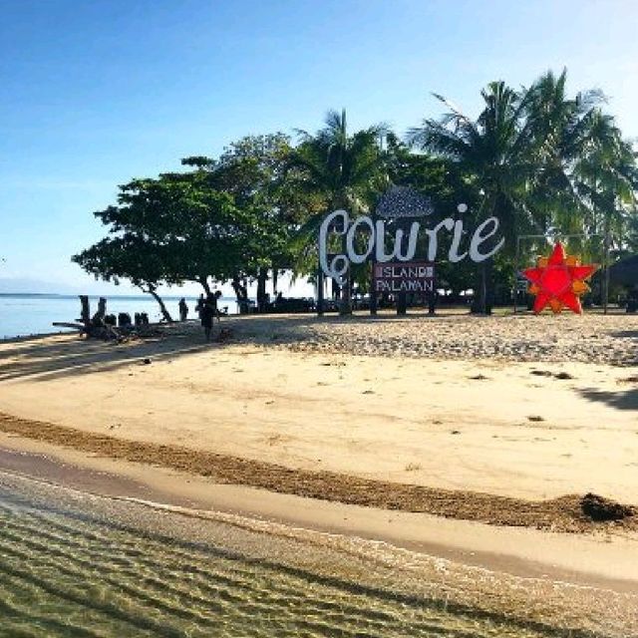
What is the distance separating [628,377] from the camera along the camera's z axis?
13.0 metres

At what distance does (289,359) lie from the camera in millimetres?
18062

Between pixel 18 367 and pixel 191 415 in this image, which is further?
pixel 18 367

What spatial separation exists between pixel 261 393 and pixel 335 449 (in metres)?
4.50

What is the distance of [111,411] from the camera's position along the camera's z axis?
1246 cm

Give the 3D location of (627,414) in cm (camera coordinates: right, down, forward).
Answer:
(456, 141, 999)

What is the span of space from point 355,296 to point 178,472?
39175 mm

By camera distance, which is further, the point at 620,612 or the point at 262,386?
the point at 262,386

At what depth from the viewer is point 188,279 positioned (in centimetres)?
3722

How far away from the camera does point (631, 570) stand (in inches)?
206

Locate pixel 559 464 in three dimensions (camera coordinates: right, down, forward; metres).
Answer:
(2.81, 1.70, 7.89)

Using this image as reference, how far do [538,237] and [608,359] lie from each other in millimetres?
16882

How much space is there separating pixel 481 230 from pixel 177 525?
87.6 ft

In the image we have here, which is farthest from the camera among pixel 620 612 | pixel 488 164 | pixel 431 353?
pixel 488 164

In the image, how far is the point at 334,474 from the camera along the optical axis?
812cm

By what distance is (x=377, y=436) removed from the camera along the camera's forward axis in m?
9.67

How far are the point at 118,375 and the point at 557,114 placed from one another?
81.5 ft

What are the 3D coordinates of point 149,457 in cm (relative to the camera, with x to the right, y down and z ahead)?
(-231, 187, 916)

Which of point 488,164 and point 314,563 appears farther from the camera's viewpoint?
point 488,164

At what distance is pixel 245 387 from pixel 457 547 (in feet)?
28.8

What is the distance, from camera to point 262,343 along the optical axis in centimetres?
2172

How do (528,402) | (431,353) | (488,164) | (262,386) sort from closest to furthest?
(528,402) < (262,386) < (431,353) < (488,164)

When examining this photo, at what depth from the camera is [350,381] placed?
14.2 metres
